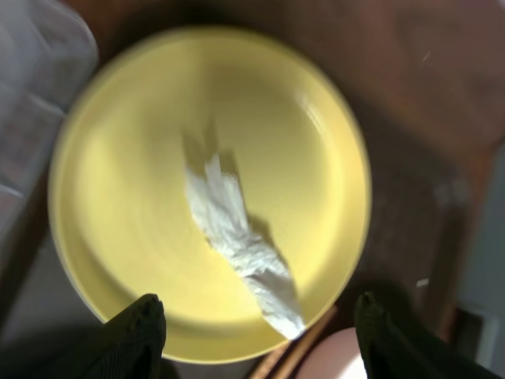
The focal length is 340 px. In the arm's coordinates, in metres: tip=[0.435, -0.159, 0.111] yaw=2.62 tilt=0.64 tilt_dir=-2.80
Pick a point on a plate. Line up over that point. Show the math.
Plate: at (208, 93)
Spot straight below the gripper: (169, 250)
Offset right in the image ≈ 0.021 m
Offset up in the image ≈ 0.092 m
Image right, in the arm's axes = (cos(yaw), sin(yaw)) = (cos(2.62), sin(2.62)) = (-0.867, 0.498)
Image up, in the arm's axes = (-sin(yaw), cos(yaw)) = (-0.498, -0.867)
Move = offset right × image right + offset up × image up = 0.021 × (-0.867, 0.498) + 0.092 × (-0.498, -0.867) = (-0.064, -0.069) m
New position = tip + move = (0.435, -0.159) + (-0.064, -0.069) = (0.371, -0.228) m
Length of the move = √((-0.064)² + (-0.069)²) = 0.094 m
Already lined up (within 0.02 m)? 0.094 ≥ 0.02, so no
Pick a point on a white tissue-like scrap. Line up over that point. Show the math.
White tissue-like scrap: at (214, 193)
Spot straight below the gripper: (169, 250)
Offset right in the image ≈ 0.025 m
Offset up in the image ≈ 0.033 m
Image right, in the arm's axes = (cos(yaw), sin(yaw)) = (cos(2.62), sin(2.62)) = (-0.867, 0.498)
Image up, in the arm's axes = (-sin(yaw), cos(yaw)) = (-0.498, -0.867)
Move = offset right × image right + offset up × image up = 0.025 × (-0.867, 0.498) + 0.033 × (-0.498, -0.867) = (-0.038, -0.016) m
New position = tip + move = (0.435, -0.159) + (-0.038, -0.016) = (0.397, -0.175) m
Length of the move = √((-0.038)² + (-0.016)²) = 0.041 m
Already lined up (within 0.02 m)? 0.041 ≥ 0.02, so no
